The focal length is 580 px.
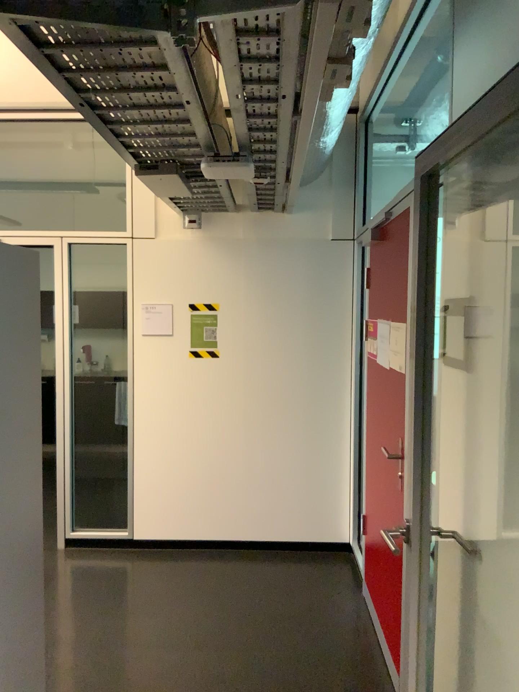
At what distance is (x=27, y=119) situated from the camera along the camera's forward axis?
392cm

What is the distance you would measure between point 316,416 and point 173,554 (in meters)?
1.35

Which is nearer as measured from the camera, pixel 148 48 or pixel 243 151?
pixel 148 48

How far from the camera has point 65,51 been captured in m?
1.49

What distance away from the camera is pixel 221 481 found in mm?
3977

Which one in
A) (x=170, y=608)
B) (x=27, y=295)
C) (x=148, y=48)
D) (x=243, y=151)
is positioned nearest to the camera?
(x=148, y=48)

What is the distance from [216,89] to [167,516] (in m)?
3.06

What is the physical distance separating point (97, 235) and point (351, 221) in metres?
1.68

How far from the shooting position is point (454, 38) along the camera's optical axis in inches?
71.2

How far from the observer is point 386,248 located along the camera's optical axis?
2.77 meters

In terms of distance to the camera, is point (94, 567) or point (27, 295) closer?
point (27, 295)

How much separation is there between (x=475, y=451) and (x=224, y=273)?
2.59m

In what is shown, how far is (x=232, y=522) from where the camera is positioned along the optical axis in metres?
3.98

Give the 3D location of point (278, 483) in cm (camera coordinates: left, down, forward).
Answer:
(-14, 99, 397)

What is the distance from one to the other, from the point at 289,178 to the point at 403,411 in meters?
1.34

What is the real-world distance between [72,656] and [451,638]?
1.87 m

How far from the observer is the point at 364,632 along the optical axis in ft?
9.73

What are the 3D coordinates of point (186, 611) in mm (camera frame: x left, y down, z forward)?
(393, 1488, 3170)

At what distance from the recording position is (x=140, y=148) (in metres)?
2.30

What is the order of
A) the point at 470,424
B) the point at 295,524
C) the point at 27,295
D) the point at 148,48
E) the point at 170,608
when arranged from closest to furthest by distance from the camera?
the point at 148,48, the point at 470,424, the point at 27,295, the point at 170,608, the point at 295,524

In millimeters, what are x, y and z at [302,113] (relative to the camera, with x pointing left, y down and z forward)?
(-142, -718, 1854)

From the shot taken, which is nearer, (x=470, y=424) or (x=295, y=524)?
(x=470, y=424)

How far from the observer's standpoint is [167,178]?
288 cm
